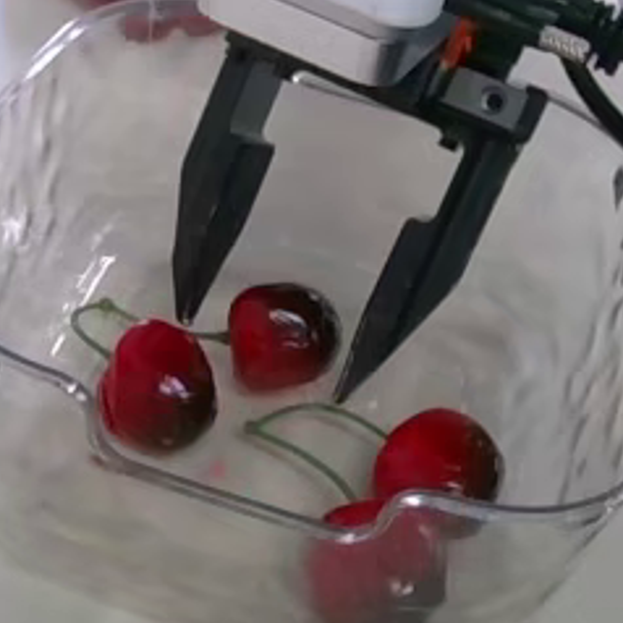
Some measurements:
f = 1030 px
If the camera had to face away from the bowl at column 45, row 215, which way would it rotate, left or right?
Right.
Tapping the bowl at column 45, row 215 on its right edge sends it which way, toward the centre or away from the centre of the image?
Away from the centre.
